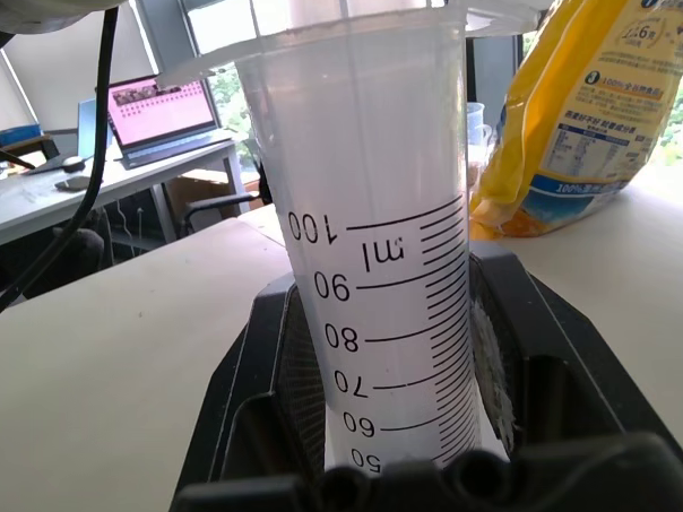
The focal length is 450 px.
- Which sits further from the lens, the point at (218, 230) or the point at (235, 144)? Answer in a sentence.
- Comparing the point at (235, 144) with the point at (218, 230), the object at greater depth is the point at (235, 144).
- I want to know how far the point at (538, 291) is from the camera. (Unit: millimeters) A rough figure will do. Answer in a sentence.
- Measured from the camera, the point at (538, 291) is 69 mm away.
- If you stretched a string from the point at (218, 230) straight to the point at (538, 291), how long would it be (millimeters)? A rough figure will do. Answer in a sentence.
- The point at (218, 230) and the point at (538, 291) are 465 mm apart.
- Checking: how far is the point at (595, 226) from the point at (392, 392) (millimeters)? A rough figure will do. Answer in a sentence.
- Measured in 3D, the distance from the point at (595, 226) to the point at (392, 392) is 338 mm.
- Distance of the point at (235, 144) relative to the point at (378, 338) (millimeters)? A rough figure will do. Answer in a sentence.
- The 3D distance between the point at (378, 338) and the point at (235, 144) comes to 1212 mm.
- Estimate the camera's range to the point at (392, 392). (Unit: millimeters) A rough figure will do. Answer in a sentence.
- From where the picture was taken, the point at (392, 392) is about 79 mm away.
